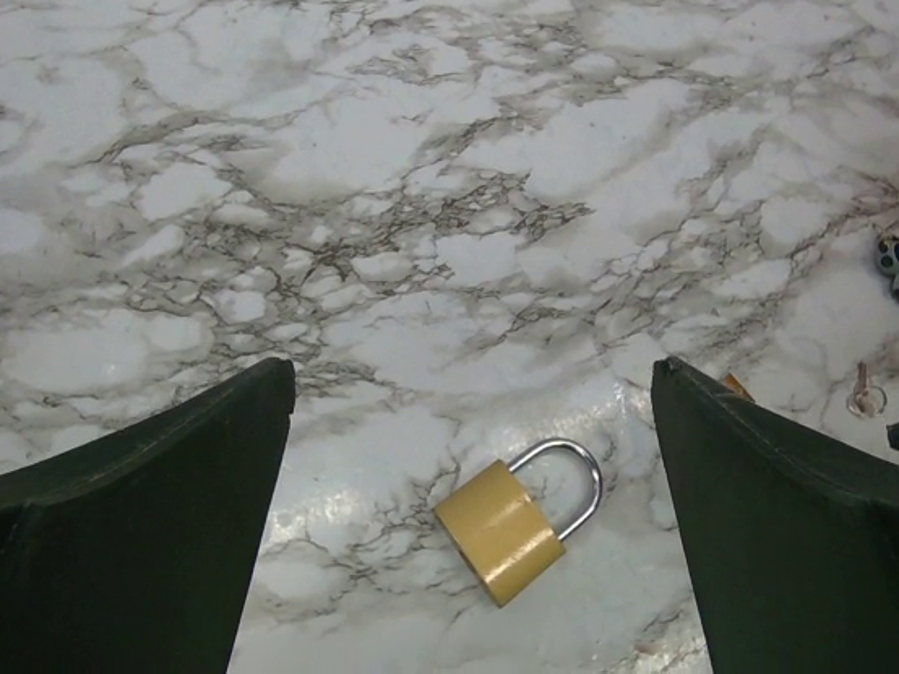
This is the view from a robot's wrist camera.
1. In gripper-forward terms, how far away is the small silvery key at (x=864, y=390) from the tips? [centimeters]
about 16.3 cm
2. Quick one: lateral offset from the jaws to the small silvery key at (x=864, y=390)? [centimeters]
right: 27.8 cm
